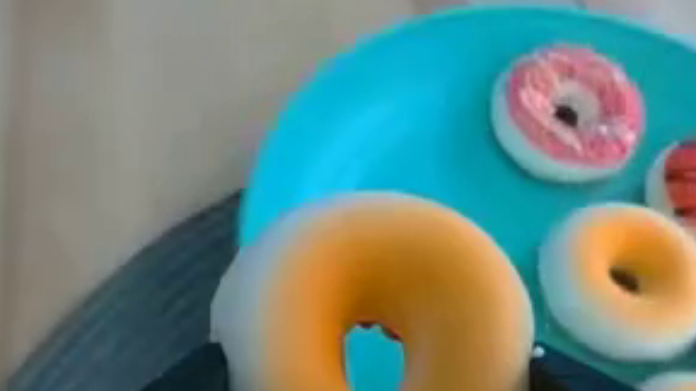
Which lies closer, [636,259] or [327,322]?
[327,322]

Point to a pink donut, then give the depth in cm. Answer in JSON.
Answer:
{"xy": [566, 109], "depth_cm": 26.3}

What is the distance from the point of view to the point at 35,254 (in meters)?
0.224

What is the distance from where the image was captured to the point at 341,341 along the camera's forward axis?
0.106m

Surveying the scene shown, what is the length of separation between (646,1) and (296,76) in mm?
152

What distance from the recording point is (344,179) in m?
0.245

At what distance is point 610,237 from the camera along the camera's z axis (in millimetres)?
229

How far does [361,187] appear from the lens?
9.75 inches

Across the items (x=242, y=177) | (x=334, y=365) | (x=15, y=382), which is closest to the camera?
(x=334, y=365)

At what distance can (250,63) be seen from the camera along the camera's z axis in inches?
10.94

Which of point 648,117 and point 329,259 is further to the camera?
point 648,117

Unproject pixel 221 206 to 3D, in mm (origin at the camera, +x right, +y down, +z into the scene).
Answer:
(-39, 4, 240)

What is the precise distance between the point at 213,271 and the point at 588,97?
0.132 metres

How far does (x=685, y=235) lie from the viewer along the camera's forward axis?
231 millimetres

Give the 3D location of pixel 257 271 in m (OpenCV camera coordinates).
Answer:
(-0.013, 0.011, 0.108)

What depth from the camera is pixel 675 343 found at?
21.3 centimetres

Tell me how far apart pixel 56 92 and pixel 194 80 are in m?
0.045

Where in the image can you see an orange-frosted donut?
(375, 375)
